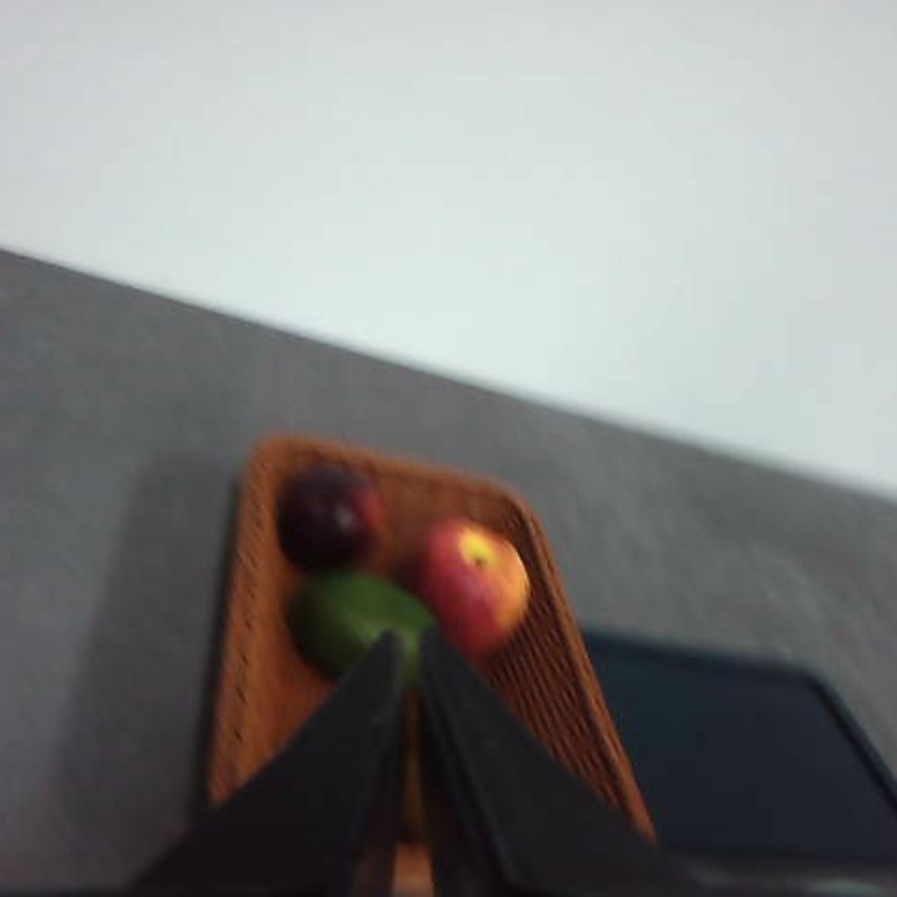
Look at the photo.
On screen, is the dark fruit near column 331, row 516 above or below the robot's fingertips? Above.
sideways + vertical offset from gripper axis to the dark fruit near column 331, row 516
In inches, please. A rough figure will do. 2 inches to the left / 5 inches down.
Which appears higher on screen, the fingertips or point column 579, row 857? The fingertips.
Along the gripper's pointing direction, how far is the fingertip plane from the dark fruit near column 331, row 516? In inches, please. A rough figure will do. Around 13 inches.
